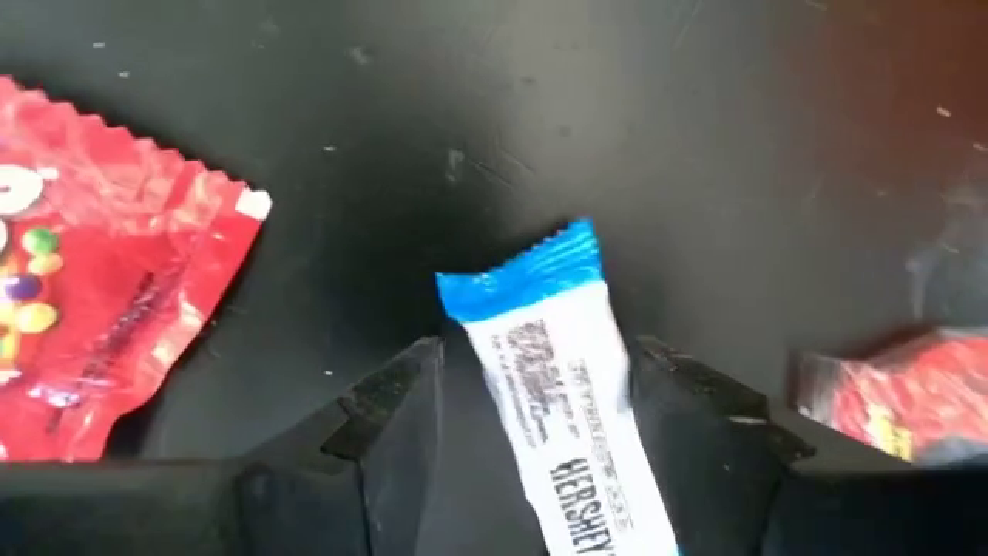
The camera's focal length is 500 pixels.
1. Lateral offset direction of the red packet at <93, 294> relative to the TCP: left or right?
left
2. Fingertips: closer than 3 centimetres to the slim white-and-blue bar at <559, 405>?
yes
